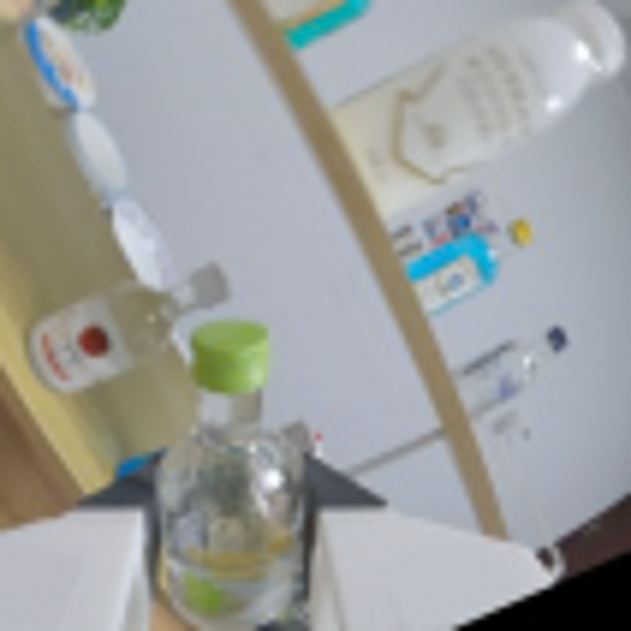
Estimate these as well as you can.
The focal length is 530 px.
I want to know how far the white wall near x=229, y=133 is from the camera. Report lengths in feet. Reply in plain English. Maybe 6.2 ft.
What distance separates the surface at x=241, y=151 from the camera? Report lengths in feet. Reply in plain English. I'd estimate 6.3 ft.
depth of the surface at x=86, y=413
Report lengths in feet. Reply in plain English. Close to 0.8 ft.
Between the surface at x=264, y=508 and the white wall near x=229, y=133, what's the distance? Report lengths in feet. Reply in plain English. It's about 6.4 ft.
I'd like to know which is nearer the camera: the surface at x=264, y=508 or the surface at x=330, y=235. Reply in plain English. The surface at x=264, y=508 sits closer.
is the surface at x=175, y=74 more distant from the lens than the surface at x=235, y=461 yes
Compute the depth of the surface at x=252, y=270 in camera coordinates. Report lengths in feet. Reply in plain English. Its depth is about 6.7 ft.
